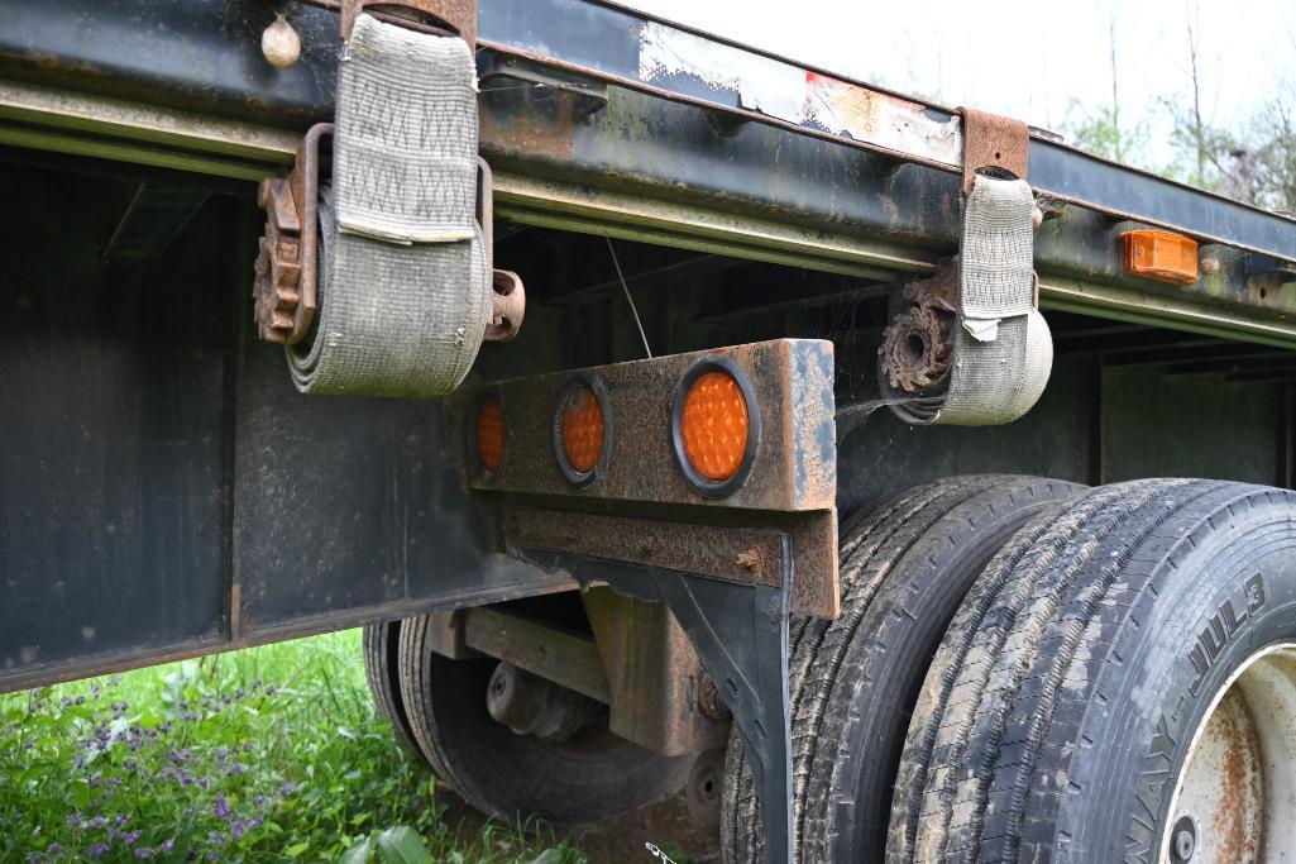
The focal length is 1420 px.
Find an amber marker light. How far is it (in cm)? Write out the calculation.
Location: (715, 425)
Endpoints: (715, 357), (716, 497)
Size in pixels = sqrt((716 - 715)^2 + (497 - 357)^2) = 140 px
Actual size: about 11.6 cm
Depth = focal length * actual size / size in pixels = 1420 * 11.6 / 140 = 117.7 cm
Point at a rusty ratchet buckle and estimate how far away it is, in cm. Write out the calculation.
Location: (302, 253)
Endpoints: (261, 243), (520, 280)
Size in pixels = sqrt((520 - 261)^2 + (280 - 243)^2) = 262 px
Actual size: about 19.1 cm
Depth = focal length * actual size / size in pixels = 1420 * 19.1 / 262 = 103.5 cm
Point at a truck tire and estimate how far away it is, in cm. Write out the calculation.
Location: (876, 660)
Endpoints: (755, 863), (975, 476)
Size in pixels = sqrt((975 - 755)^2 + (863 - 476)^2) = 445 px
Actual size: about 47.9 cm
Depth = focal length * actual size / size in pixels = 1420 * 47.9 / 445 = 152.8 cm
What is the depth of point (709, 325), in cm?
178.9
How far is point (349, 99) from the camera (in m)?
1.000
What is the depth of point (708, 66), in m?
1.177
